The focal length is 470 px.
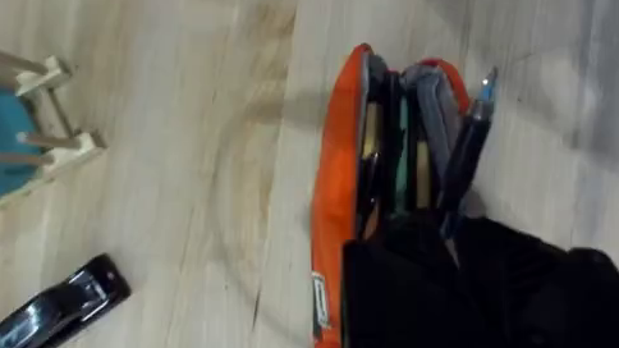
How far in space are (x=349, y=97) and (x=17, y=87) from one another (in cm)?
28.0

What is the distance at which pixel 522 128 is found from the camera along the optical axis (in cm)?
34.7

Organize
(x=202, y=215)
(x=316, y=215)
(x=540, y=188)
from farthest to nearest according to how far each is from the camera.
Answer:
1. (x=202, y=215)
2. (x=540, y=188)
3. (x=316, y=215)

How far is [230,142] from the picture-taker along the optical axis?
377mm

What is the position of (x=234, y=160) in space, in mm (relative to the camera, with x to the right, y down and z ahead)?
(-59, -11, 376)

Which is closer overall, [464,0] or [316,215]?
[316,215]

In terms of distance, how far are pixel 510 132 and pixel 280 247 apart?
0.198 metres

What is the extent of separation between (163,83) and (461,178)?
0.276m

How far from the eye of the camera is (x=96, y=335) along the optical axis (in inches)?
15.17

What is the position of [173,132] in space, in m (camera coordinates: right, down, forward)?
(-0.110, -0.033, 0.384)

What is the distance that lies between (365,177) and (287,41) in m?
0.131

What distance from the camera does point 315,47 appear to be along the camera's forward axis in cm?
37.1

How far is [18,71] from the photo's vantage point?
1.258 feet

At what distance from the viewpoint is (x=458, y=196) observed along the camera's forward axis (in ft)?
0.647

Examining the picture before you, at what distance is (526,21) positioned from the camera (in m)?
0.350

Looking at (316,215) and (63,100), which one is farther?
(63,100)

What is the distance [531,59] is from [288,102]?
7.43 inches

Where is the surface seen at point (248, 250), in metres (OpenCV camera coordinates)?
(-0.048, 0.061, 0.371)

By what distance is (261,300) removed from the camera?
36.8 cm

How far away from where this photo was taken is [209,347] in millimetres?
372

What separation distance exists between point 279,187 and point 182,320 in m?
0.133

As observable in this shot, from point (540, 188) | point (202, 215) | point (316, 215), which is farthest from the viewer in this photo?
point (202, 215)
